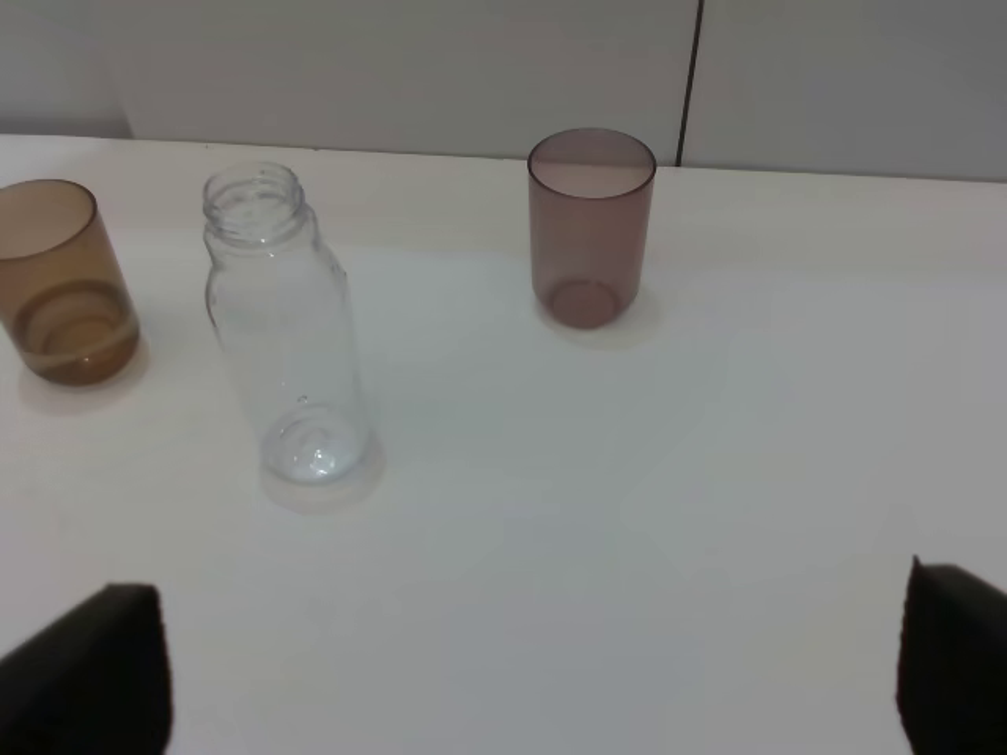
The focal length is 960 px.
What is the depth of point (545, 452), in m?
0.491
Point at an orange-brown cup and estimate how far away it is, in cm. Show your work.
Pixel: (62, 283)
Endpoints: (20, 182), (92, 384)
Apparent span = √((92 − 20)² + (384 − 182)²) = 214 px
Real span ≈ 10.9 cm
Distance from the camera = focal length × real span / apparent span = 960 × 10.9 / 214 = 48.9 cm
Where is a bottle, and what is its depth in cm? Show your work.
Pixel: (291, 331)
Endpoints: (220, 346), (352, 323)
Apparent span = √((352 − 220)² + (346 − 323)²) = 134 px
Real span ≈ 5.8 cm
Distance from the camera = focal length × real span / apparent span = 960 × 5.8 / 134 = 41.6 cm
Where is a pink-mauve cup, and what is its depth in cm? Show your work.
Pixel: (590, 228)
Endpoints: (592, 128), (592, 327)
Apparent span = 327 − 128 = 199 px
Real span ≈ 11.1 cm
Distance from the camera = focal length × real span / apparent span = 960 × 11.1 / 199 = 53.5 cm
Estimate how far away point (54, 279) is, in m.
0.474
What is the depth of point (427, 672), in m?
0.407
